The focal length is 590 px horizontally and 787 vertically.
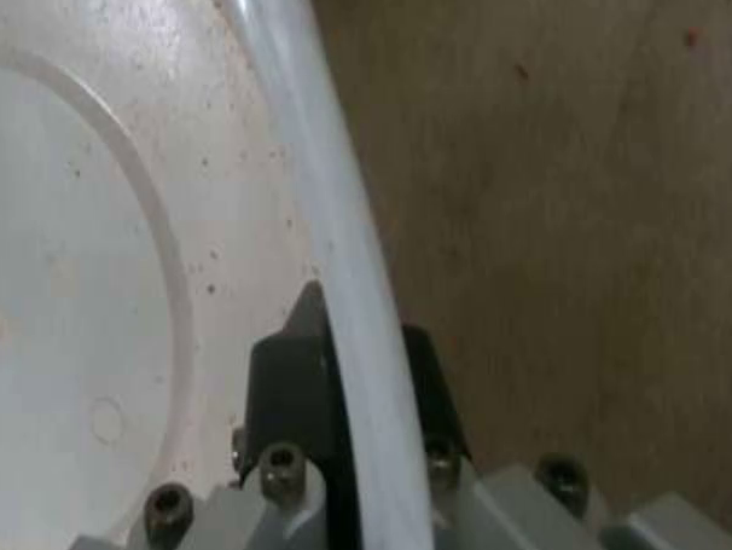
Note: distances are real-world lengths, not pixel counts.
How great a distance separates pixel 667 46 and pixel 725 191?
0.418 ft

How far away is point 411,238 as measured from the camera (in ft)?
2.405

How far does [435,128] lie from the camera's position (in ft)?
2.292

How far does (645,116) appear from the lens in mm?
652

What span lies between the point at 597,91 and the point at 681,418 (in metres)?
0.293

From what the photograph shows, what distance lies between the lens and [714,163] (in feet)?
2.154

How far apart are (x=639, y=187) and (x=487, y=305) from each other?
0.593ft

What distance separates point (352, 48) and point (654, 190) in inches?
13.39

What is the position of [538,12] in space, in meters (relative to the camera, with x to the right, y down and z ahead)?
(0.177, -0.206, 0.655)

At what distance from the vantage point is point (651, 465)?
2.411 feet

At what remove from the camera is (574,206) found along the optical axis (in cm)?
67.9

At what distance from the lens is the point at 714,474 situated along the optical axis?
737 millimetres

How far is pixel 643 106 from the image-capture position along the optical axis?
651 millimetres

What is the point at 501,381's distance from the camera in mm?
736

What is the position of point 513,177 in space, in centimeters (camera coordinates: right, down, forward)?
(16.0, -8.0, 68.7)

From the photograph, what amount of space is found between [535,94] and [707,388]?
1.012 ft

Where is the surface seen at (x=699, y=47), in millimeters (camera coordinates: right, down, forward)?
(327, -169, 640)

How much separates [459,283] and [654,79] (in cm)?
25.2
